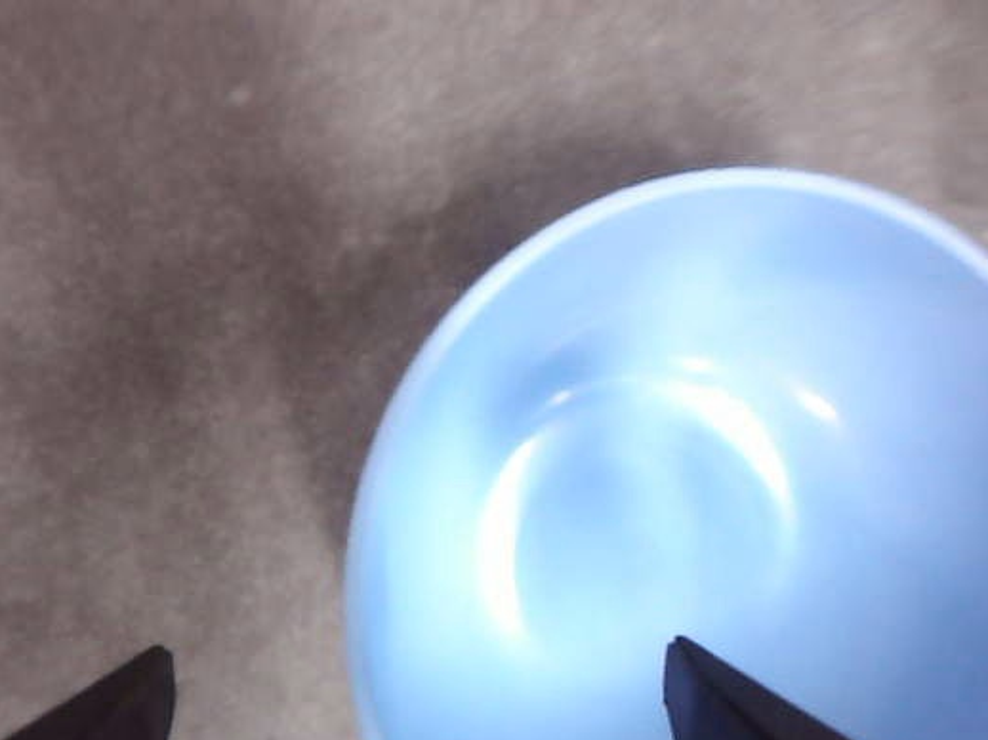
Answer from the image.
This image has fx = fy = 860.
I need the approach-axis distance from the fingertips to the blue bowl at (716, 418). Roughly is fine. Estimated 7cm.
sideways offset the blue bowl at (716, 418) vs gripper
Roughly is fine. Maybe 6cm right.
